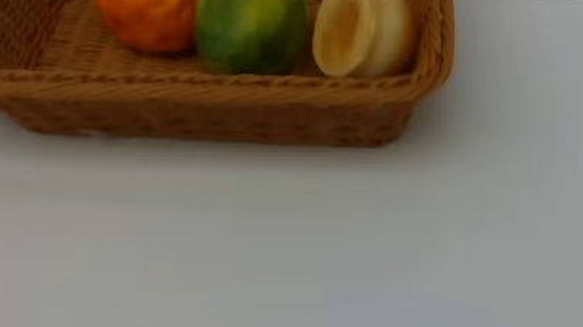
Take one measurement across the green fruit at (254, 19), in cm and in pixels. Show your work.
Actual span ~ 6.7 cm
Edge pixels: (196, 19), (307, 19)
Span in pixels = 307 - 196 = 111 px
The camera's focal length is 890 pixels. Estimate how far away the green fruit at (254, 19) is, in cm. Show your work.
Depth = focal length * actual span / span in pixels = 890 * 6.7 / 111 = 53.7 cm
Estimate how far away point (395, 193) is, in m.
0.52
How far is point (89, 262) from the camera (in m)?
0.48
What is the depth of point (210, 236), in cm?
49.7
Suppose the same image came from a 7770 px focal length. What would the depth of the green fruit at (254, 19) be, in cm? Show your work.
Depth = focal length * actual span / span in pixels = 7770 * 6.7 / 111 = 469.0 cm
